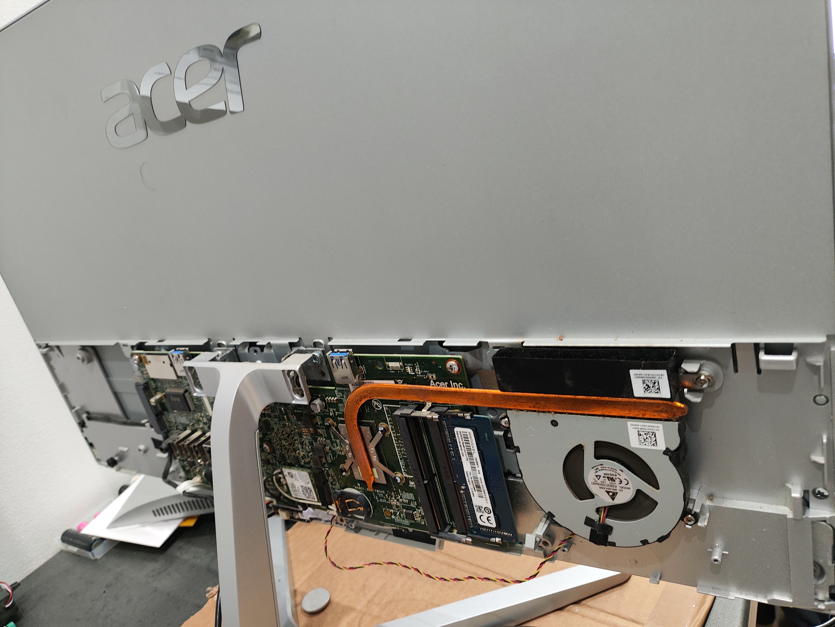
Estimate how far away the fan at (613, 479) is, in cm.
24.1
